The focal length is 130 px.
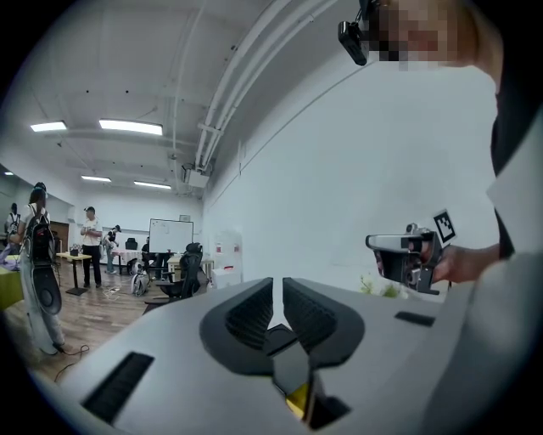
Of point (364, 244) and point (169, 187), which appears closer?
point (364, 244)

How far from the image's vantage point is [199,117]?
200.5 centimetres

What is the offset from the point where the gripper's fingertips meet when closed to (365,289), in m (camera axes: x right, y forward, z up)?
(0.268, 0.196, -0.165)

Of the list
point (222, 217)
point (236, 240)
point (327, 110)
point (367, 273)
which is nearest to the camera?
point (367, 273)

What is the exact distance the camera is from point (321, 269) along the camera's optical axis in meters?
0.634

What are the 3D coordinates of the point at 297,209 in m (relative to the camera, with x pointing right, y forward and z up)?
(0.156, 0.823, 0.048)

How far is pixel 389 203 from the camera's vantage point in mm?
414

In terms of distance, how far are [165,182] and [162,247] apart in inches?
97.83

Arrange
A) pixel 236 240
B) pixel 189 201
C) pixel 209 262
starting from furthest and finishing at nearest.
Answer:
pixel 189 201
pixel 209 262
pixel 236 240

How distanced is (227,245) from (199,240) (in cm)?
444.5

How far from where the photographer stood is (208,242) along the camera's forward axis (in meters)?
3.386

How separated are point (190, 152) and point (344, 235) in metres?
3.798

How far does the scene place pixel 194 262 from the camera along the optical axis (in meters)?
1.202

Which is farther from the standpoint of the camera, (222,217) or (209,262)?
(209,262)

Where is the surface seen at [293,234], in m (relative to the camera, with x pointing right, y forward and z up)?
(0.135, 0.825, -0.113)

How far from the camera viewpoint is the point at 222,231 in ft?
4.676

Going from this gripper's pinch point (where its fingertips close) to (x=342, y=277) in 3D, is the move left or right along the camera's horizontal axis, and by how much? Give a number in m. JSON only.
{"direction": "right", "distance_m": 0.320}

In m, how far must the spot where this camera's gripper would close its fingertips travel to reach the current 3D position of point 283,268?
0.824

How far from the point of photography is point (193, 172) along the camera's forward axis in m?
2.816

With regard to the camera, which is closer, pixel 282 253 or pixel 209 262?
pixel 282 253

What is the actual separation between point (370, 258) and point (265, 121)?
1.728 metres

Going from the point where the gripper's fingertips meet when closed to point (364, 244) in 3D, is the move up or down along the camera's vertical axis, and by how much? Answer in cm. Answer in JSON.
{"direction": "down", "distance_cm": 6.5}

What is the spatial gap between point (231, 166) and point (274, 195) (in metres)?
1.515

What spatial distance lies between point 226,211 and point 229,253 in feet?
3.003

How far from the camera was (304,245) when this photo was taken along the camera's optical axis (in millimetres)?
746

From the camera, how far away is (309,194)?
2.475ft

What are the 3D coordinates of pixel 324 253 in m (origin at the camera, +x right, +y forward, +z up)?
(0.268, 0.633, -0.194)
